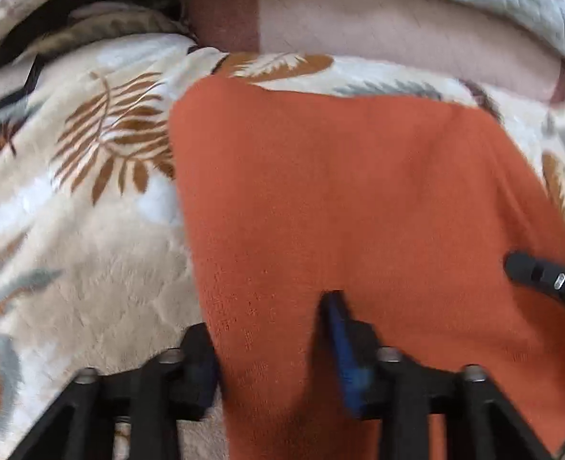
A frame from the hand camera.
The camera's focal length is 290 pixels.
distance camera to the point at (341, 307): 10.8 cm.
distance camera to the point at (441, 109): 18.6 cm.
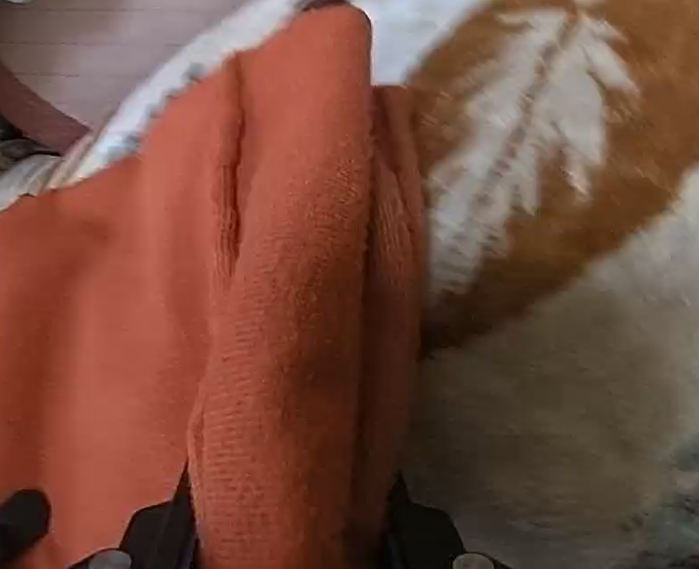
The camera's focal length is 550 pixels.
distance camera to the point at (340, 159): 12.4 cm.
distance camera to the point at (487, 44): 17.0 cm.
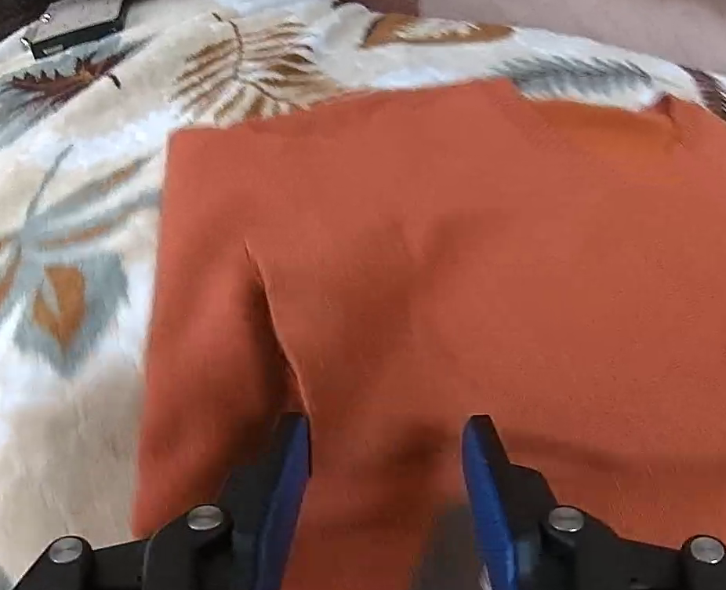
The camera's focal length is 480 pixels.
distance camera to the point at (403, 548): 13.4 cm.
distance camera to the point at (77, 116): 27.0 cm.
